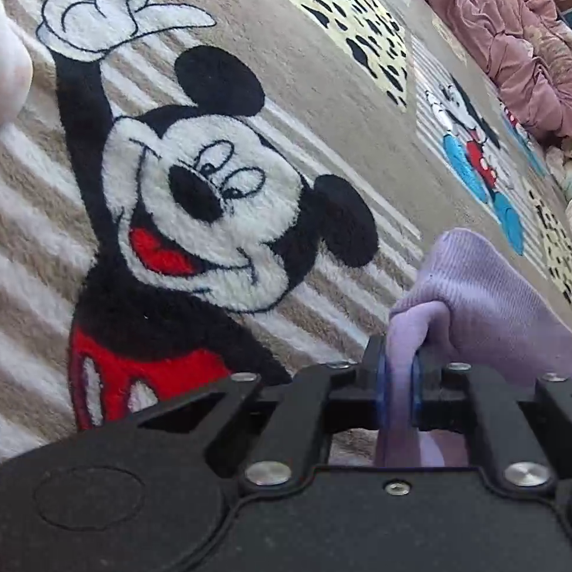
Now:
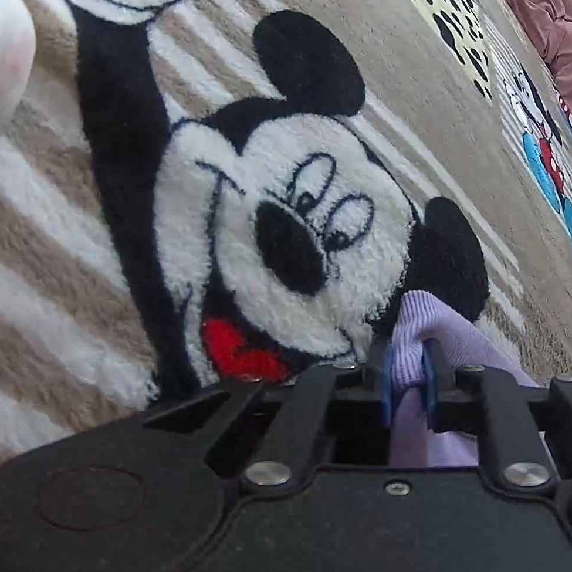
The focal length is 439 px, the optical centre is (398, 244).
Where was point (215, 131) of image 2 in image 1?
[143, 124]
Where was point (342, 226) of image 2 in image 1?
[236, 185]
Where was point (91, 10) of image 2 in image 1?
[63, 53]
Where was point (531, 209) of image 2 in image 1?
[445, 195]
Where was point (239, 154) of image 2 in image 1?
[160, 138]
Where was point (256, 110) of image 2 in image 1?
[174, 112]
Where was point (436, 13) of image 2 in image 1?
[350, 38]
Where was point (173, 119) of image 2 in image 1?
[116, 115]
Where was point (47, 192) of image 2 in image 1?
[39, 153]
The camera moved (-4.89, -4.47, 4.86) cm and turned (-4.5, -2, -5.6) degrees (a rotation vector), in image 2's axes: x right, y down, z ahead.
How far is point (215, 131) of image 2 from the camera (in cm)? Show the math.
In image 1: (143, 124)
Lens distortion: too large to triangulate
Estimated depth ≈ 11.8 cm
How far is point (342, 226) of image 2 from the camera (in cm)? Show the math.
In image 1: (236, 185)
Lens distortion: too large to triangulate
Estimated depth ≈ 15.1 cm
